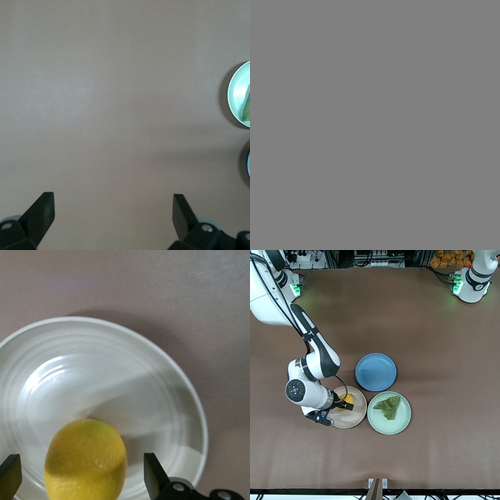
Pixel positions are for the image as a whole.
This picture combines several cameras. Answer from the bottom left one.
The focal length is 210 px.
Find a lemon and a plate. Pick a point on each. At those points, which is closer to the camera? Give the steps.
Lemon: pixel (85, 463), depth ≈ 13.8 cm
Plate: pixel (84, 371), depth ≈ 16.3 cm
Compare the depths: 13.8 < 16.3
Answer: lemon
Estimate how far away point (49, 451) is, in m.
0.152
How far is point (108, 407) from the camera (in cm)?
16.7
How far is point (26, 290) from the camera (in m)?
0.164
